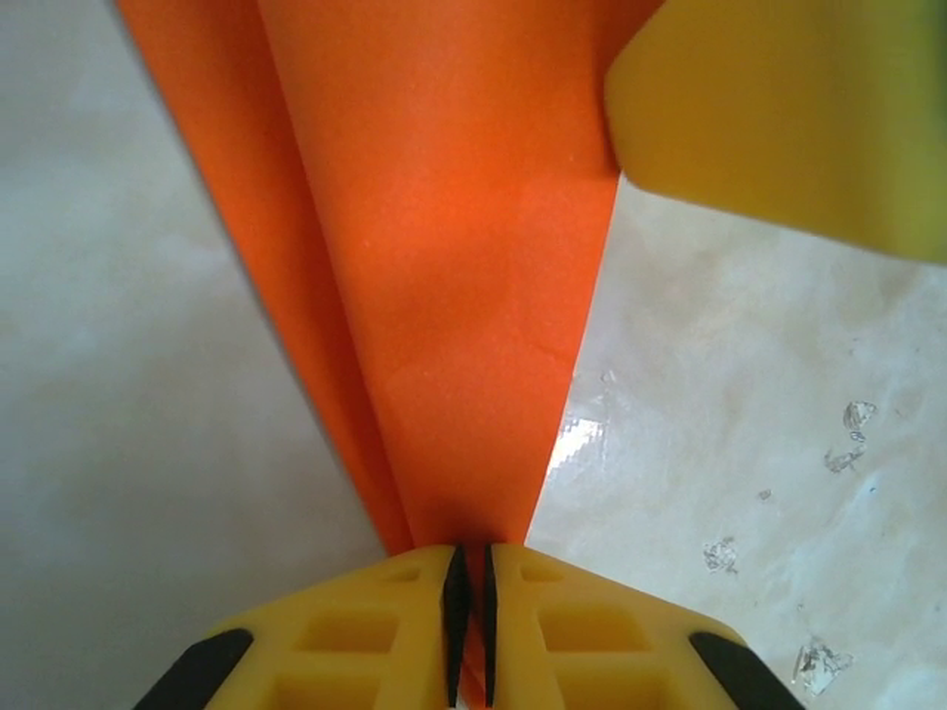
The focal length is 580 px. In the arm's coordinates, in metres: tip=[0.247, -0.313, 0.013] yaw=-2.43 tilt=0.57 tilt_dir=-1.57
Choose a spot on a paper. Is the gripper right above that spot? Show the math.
Paper: at (444, 266)
Where the gripper would land: (468, 572)
Gap right in the picture ≈ -0.008 m
Gap up in the picture ≈ 0.047 m
Picture right, in the arm's axes = (cos(yaw), sin(yaw)) = (cos(-2.43), sin(-2.43)) = (-0.757, -0.653)
Picture up, in the arm's axes = (-sin(yaw), cos(yaw)) = (0.653, -0.757)
Move = gap right × picture right + gap up × picture up = -0.008 × (-0.757, -0.653) + 0.047 × (0.653, -0.757) = (0.037, -0.030) m
Target = tip + move = (0.247, -0.313) + (0.037, -0.030) = (0.284, -0.343) m
Length of the move = √(0.037² + (-0.030)²) = 0.048 m
Lined up (within 0.02 m)? 0.048 ≥ 0.02, so no
